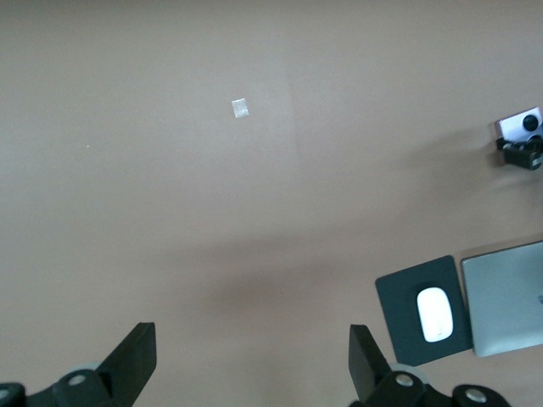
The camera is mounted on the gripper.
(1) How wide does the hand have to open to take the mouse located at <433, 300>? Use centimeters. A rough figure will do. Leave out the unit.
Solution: 6
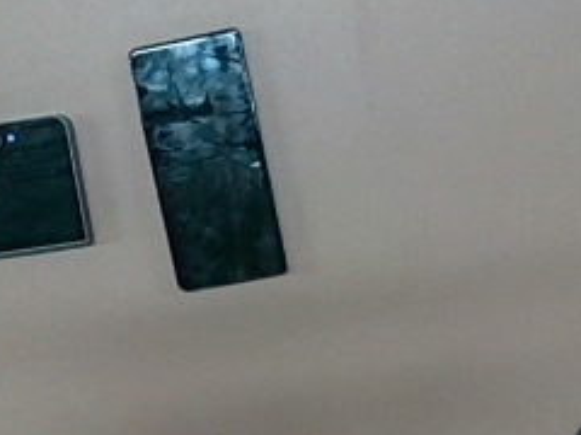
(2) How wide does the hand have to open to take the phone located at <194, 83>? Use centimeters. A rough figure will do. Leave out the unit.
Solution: 7
